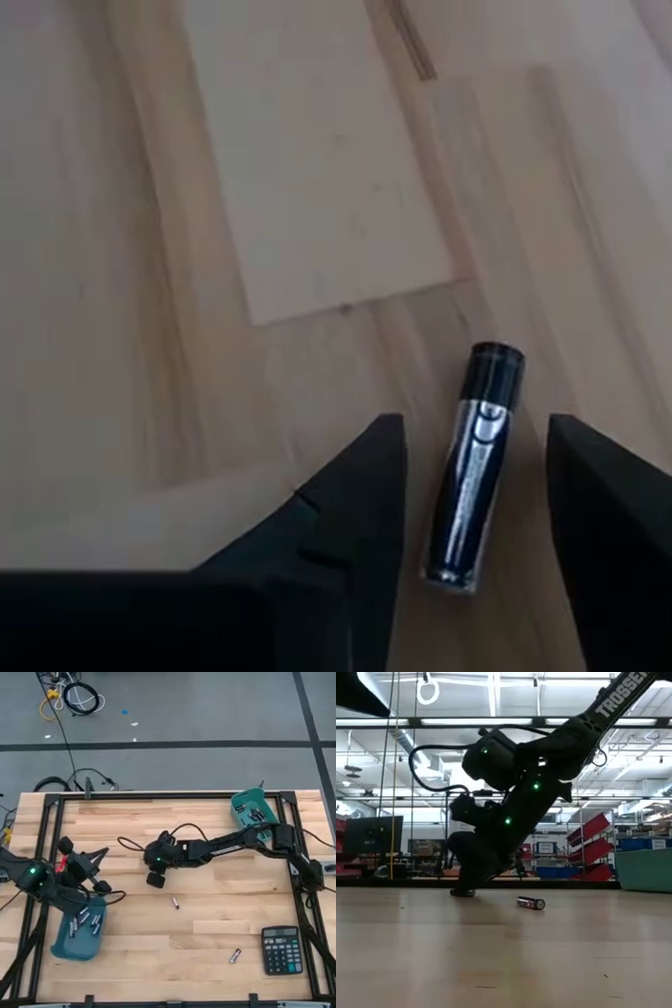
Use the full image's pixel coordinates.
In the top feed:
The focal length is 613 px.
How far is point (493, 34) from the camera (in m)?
0.147
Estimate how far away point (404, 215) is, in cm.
12.7
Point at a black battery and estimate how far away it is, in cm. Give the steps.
Pixel: (471, 466)
Opposite edges: (446, 588), (501, 344)
Size in the image = sqrt((501 - 446)^2 + (588 - 344)^2) = 250 px
Physical size: about 4.3 cm
Distance from the camera = focal length * physical size / size in the image = 613 * 4.3 / 250 = 10.5 cm
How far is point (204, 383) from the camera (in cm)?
11.0
